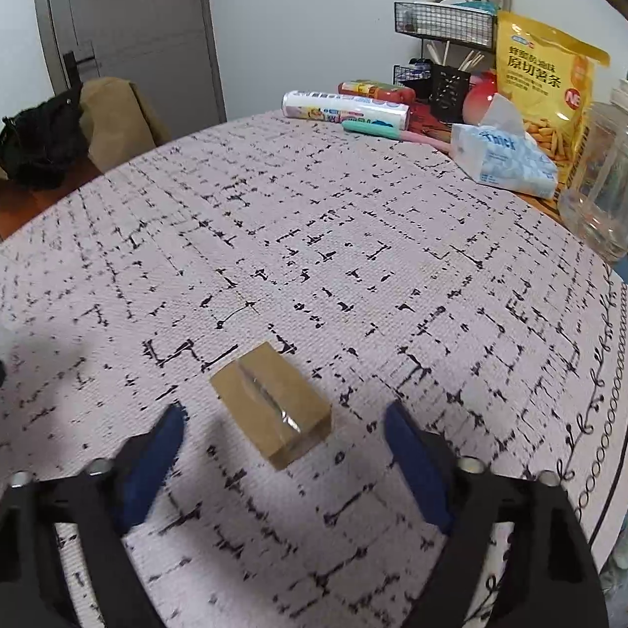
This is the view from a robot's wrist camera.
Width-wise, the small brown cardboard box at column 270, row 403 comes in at 1.3 in.
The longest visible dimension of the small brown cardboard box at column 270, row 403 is 2.0 in.
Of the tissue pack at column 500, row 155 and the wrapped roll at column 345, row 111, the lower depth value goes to the tissue pack.
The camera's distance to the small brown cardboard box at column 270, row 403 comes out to 4.6 in.
